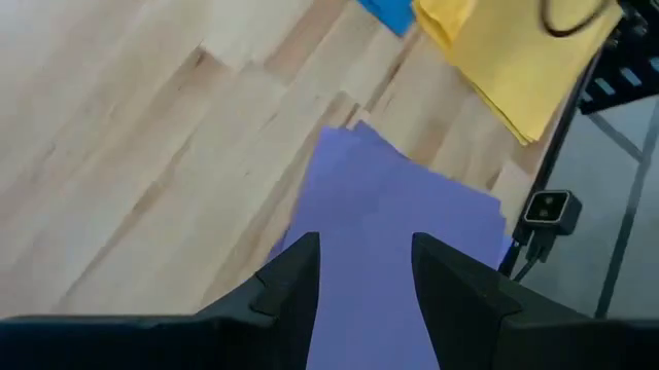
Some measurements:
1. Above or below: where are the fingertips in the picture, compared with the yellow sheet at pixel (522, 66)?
below
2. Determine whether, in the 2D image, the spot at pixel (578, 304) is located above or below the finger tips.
below
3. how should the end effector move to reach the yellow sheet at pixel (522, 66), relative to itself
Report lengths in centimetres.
right by 24.3cm; up by 5.8cm; forward by 37.4cm
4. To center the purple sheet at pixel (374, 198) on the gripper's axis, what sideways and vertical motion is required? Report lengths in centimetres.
right by 3.3cm; down by 7.5cm
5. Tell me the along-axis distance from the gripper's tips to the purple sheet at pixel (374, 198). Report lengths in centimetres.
22.9cm
